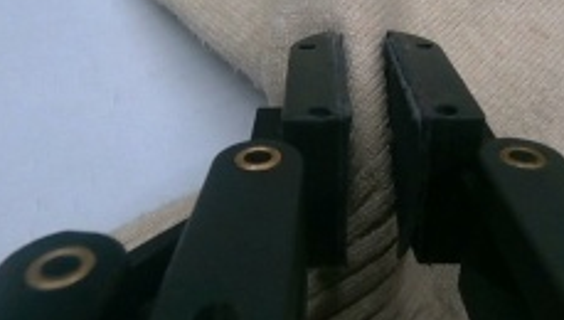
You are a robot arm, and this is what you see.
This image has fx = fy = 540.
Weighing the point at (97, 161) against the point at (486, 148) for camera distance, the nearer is the point at (486, 148).
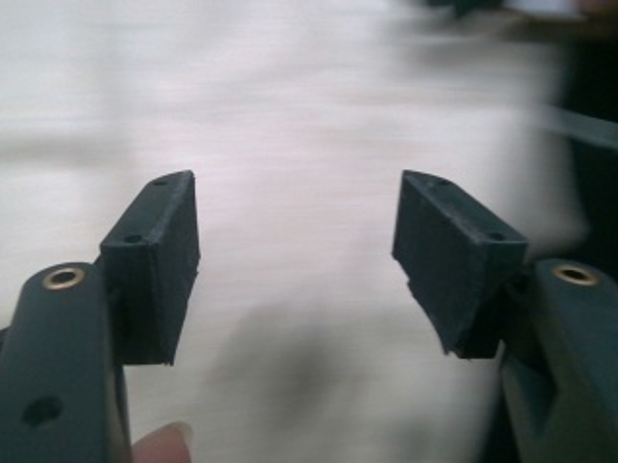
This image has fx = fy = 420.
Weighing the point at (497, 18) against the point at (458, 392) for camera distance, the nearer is the point at (458, 392).
